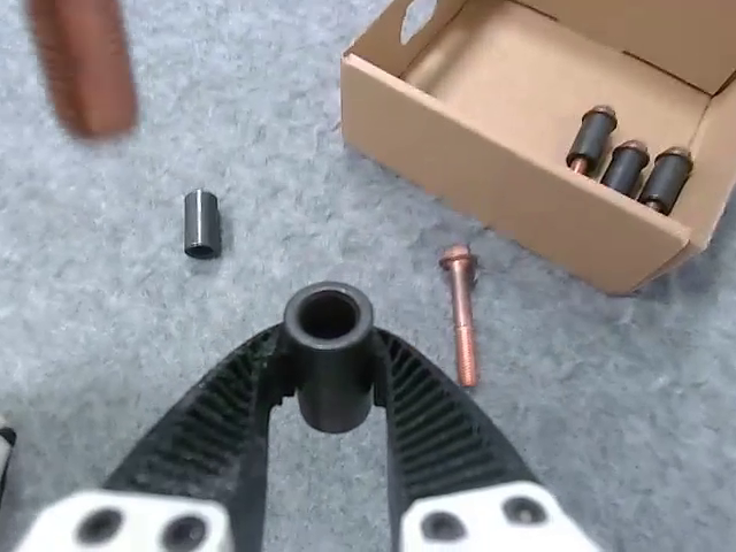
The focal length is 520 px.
the black sleeve at pixel (330, 351) measured width ... 1.9 cm
depth of the black sleeve at pixel (330, 351) ... 11.2 cm
